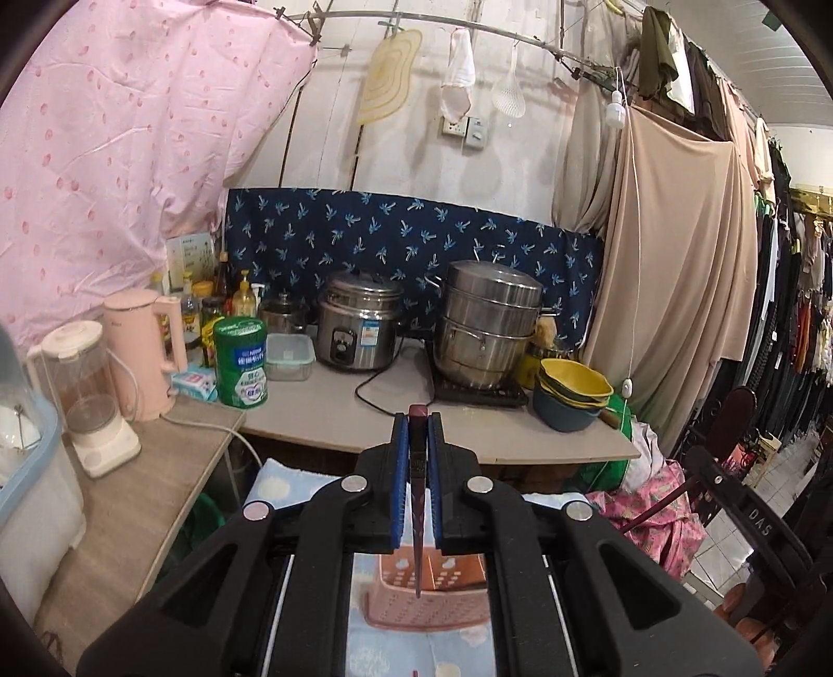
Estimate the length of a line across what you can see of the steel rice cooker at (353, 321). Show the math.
Physical span ≈ 22.2 cm
Edges: (319, 317), (396, 328)
Apparent span = sqrt((396 - 319)^2 + (328 - 317)^2) = 78 px
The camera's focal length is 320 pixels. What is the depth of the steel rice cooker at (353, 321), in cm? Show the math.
Depth = focal length * physical span / apparent span = 320 * 22.2 / 78 = 91.1 cm
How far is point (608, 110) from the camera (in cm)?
70.0
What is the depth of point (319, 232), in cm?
102.8
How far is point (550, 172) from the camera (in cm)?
110.1
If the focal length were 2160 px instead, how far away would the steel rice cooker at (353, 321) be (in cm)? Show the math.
Depth = focal length * physical span / apparent span = 2160 * 22.2 / 78 = 614.8 cm
